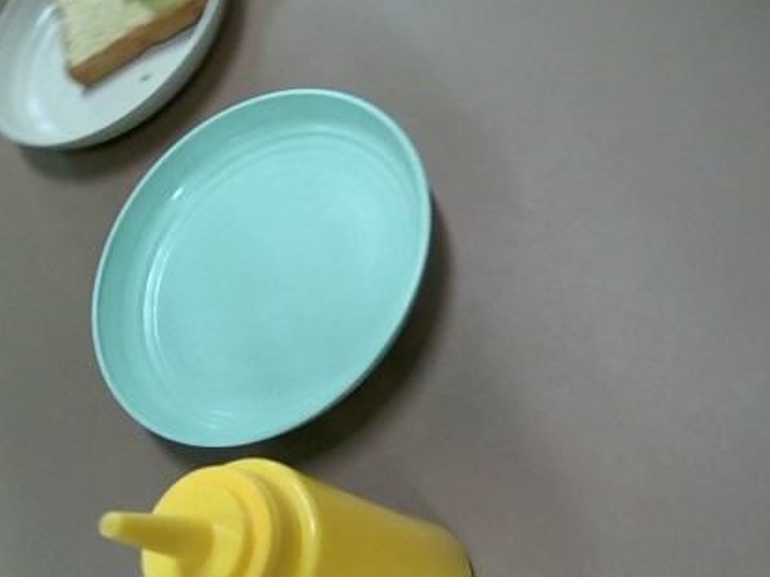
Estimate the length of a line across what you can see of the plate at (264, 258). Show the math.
True size ≈ 19.6 cm
Opposite edges: (123, 407), (400, 130)
Size in the image = √((400 − 123)² + (407 − 130)²) = 392 px
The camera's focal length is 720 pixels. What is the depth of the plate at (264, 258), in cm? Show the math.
Depth = focal length × true size ÷ size in the image = 720 × 19.6 ÷ 392 = 36.0 cm
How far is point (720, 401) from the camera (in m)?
0.29
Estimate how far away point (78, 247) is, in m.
0.45
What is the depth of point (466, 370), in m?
0.33
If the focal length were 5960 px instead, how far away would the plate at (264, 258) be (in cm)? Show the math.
Depth = focal length × true size ÷ size in the image = 5960 × 19.6 ÷ 392 = 298.0 cm
